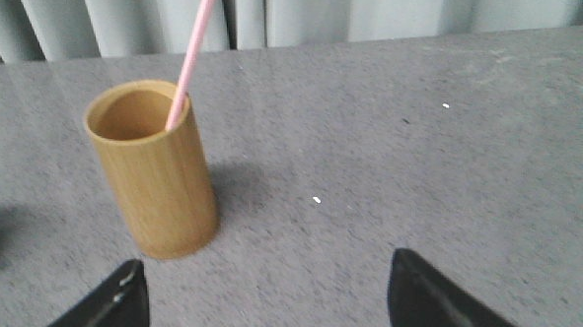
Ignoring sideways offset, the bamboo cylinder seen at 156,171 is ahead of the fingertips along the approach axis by 22.4 centimetres.
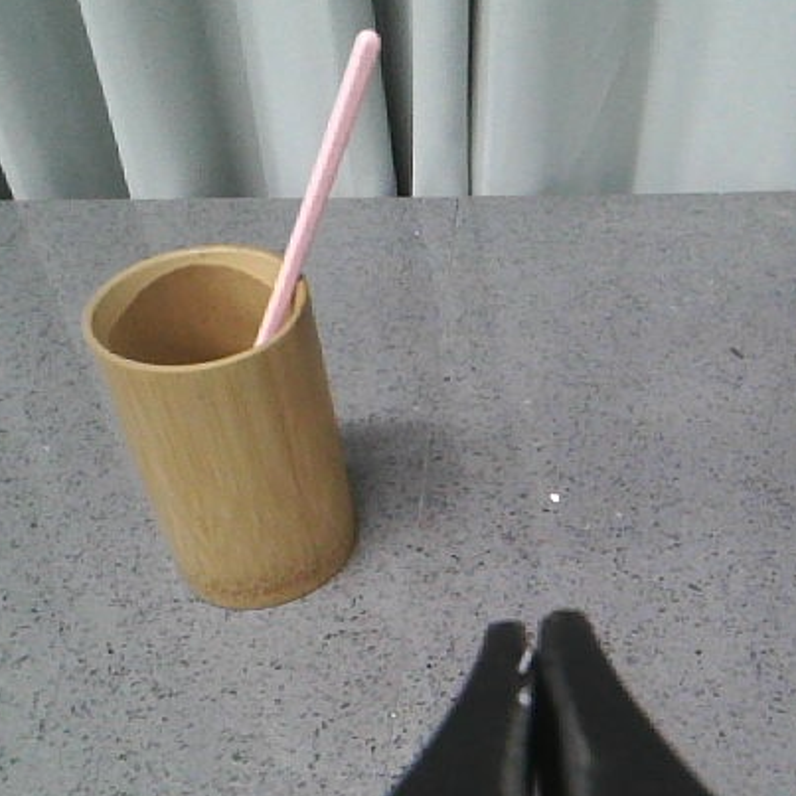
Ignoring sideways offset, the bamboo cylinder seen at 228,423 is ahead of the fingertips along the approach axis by 22.2 centimetres.
